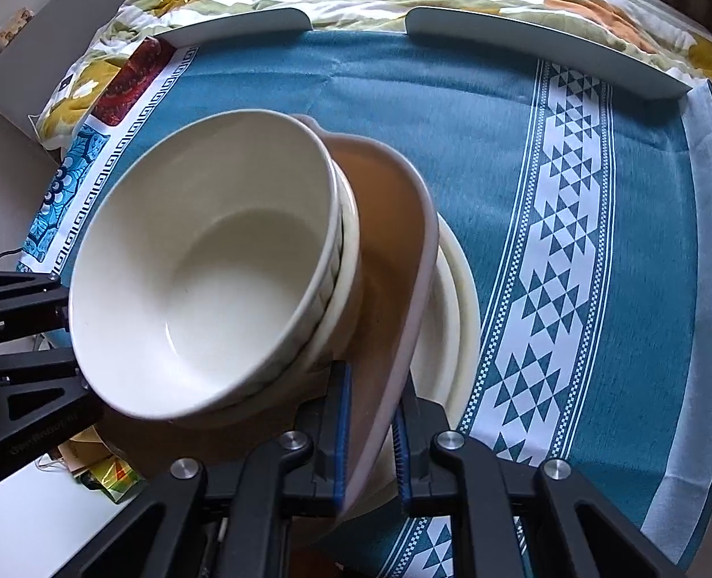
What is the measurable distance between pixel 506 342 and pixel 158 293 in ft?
0.58

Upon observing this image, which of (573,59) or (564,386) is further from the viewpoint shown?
(573,59)

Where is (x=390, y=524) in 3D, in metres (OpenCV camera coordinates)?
(0.017, 0.125, 0.155)

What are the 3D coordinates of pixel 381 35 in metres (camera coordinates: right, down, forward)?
(0.022, -0.237, 0.265)

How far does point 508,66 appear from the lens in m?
0.23

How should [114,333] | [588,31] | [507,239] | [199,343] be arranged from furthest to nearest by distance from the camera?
[588,31] → [507,239] → [199,343] → [114,333]

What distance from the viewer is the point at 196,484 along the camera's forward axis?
63 millimetres

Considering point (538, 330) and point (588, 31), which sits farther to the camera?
point (588, 31)

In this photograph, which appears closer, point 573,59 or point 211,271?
point 211,271

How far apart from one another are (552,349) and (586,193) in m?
0.11

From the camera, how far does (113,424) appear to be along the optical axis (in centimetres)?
11.2

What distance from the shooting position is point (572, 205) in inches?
7.39

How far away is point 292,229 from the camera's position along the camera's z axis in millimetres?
143

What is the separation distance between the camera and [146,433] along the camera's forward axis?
0.374 ft

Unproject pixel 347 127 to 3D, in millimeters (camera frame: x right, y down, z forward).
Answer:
(-7, -121, 243)

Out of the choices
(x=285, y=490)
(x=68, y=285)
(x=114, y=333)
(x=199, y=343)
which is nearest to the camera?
(x=285, y=490)

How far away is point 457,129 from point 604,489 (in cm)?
25.0

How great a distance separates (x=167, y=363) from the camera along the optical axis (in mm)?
130

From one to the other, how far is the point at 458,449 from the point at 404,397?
2.5 centimetres

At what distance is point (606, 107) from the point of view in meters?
0.20

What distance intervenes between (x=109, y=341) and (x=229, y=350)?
50mm

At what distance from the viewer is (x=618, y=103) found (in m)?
0.20

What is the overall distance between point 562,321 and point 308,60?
0.31 metres
